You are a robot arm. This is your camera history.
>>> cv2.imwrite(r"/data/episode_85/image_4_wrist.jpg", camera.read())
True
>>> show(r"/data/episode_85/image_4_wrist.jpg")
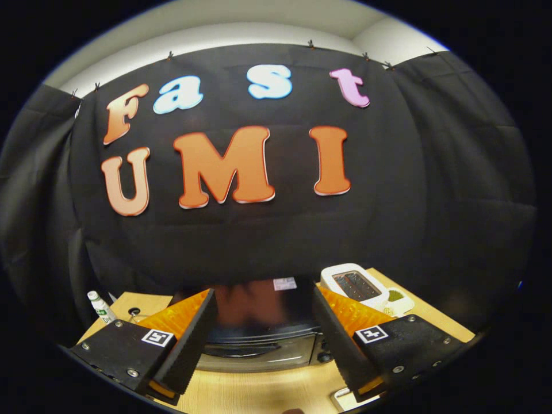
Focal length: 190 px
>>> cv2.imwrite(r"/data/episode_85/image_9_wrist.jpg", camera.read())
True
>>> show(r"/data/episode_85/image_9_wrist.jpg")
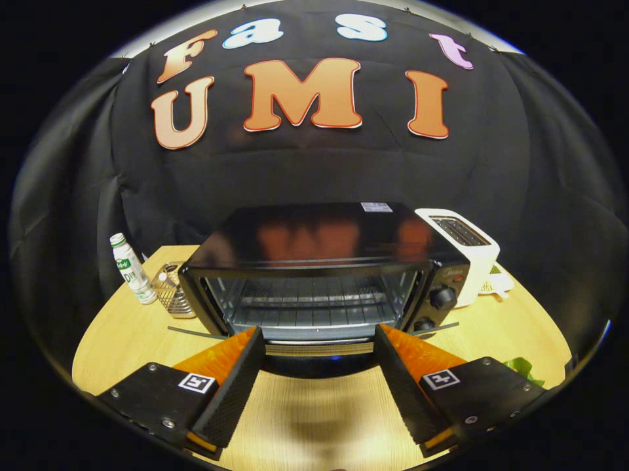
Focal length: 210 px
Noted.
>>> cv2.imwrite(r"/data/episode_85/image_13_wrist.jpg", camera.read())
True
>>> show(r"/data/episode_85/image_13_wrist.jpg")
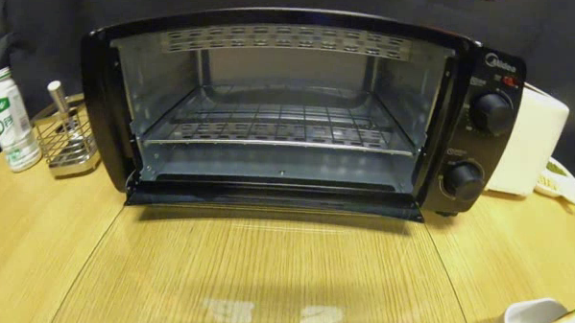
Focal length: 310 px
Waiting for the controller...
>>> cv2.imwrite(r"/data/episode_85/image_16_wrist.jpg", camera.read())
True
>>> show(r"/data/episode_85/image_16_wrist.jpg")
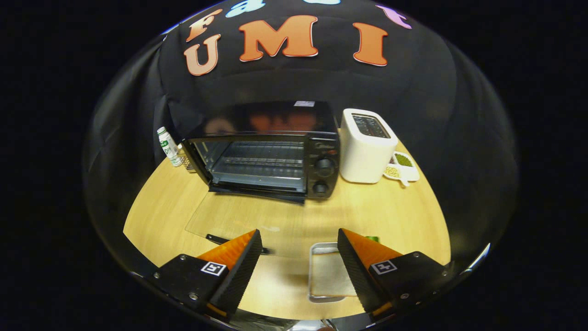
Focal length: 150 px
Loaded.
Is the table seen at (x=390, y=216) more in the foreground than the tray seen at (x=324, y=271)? Nope
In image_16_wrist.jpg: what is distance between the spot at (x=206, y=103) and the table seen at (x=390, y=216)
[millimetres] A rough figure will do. 1016 mm
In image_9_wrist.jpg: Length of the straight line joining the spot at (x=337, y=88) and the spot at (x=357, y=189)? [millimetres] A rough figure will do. 373 mm
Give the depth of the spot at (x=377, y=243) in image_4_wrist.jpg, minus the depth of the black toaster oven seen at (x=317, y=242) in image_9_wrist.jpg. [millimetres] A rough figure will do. 476 mm
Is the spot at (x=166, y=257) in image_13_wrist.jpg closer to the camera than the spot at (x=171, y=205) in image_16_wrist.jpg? Yep
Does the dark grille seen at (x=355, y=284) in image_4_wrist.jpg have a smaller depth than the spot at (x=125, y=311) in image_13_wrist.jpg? Nope
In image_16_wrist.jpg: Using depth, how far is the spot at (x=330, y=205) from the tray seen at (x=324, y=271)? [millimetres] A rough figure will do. 178 mm
